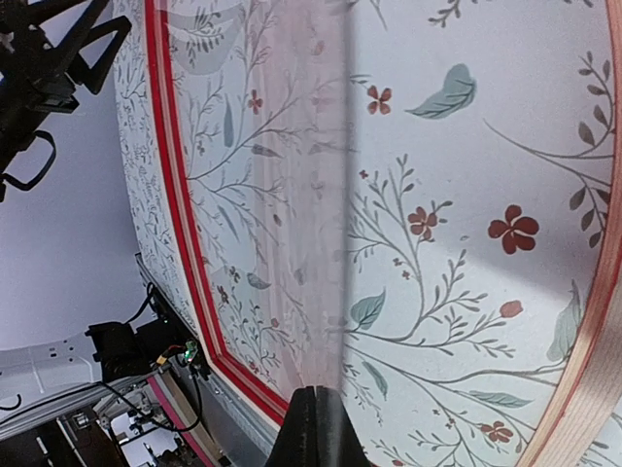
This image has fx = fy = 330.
Which is closer to the camera if you compare the spot at pixel (174, 159) and the spot at pixel (90, 263)?
The spot at pixel (174, 159)

What's the camera-distance offset of the spot at pixel (82, 404) beyond the spot at pixel (283, 53)? Give it in cm.
About 53 cm

Estimate depth: the spot at pixel (305, 48). Give it in cm.
About 13 cm

Tell me how far into the scene the spot at pixel (146, 447) sits, measured from the camera. Give it in cm.
About 280 cm

From this vantage point, how far off is the spot at pixel (371, 41)? Give it in cm.
About 11 cm

I'm wondering how far the spot at pixel (90, 263) is from the spot at pixel (305, 48). Give it in cm.
About 62 cm

Using depth, how far is the spot at pixel (82, 404) from the spot at pixel (146, 447)? Give it in cm.
About 308 cm

